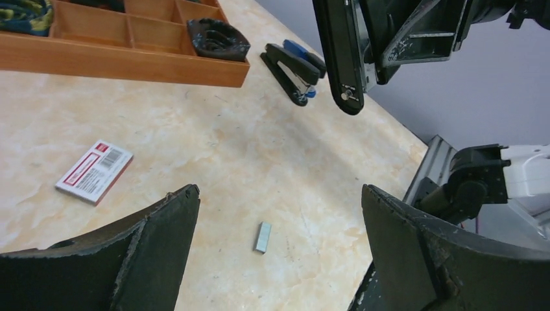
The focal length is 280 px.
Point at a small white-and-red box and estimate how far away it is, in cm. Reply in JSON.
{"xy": [92, 175], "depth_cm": 28.2}
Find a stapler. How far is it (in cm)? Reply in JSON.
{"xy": [296, 67], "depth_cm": 52.2}
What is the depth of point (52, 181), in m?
0.274
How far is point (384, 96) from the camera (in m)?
0.750
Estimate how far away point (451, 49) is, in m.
0.265
